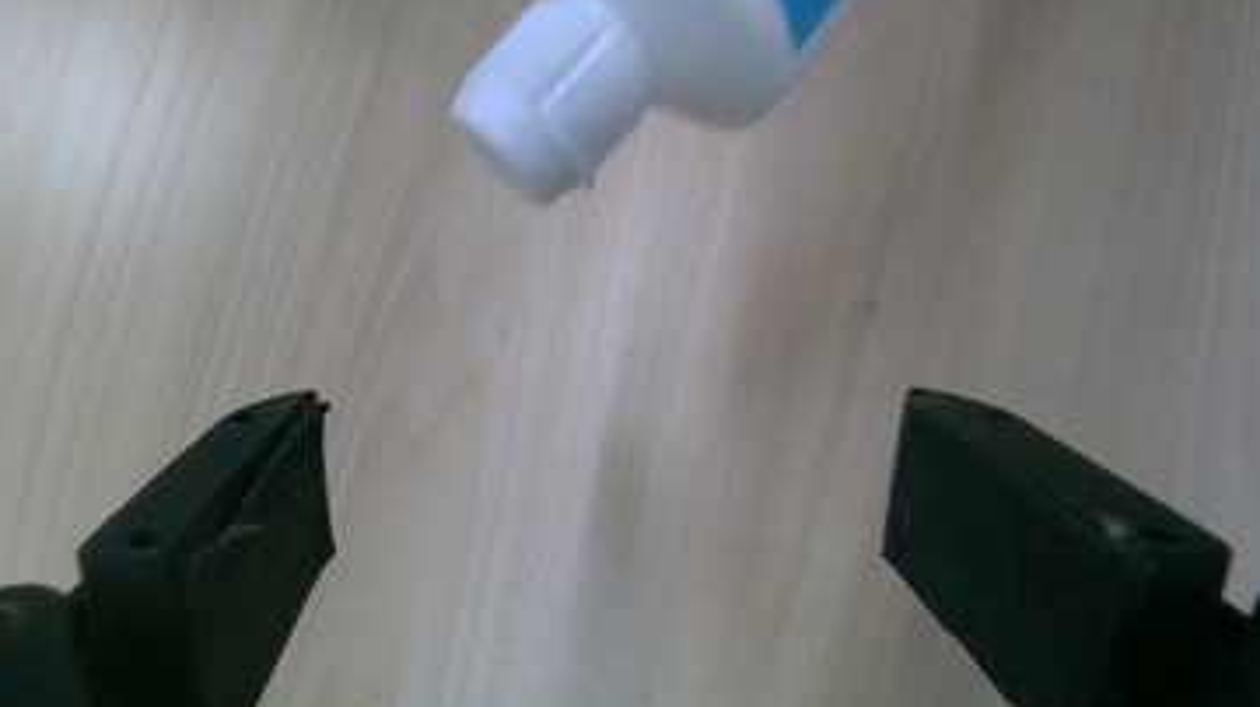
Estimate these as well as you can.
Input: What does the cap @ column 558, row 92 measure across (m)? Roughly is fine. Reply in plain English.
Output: The breadth of the cap @ column 558, row 92 is about 0.02 m.
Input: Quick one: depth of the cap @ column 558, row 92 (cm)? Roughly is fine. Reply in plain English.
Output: Measured from the camera, the cap @ column 558, row 92 is 8 cm away.
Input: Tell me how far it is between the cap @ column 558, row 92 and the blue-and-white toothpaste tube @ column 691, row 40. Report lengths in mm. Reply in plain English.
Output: Straight-line distance, the cap @ column 558, row 92 to the blue-and-white toothpaste tube @ column 691, row 40: 14 mm.
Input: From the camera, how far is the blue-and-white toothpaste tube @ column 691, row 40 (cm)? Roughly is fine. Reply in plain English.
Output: The blue-and-white toothpaste tube @ column 691, row 40 lies at roughly 8 cm from the camera.
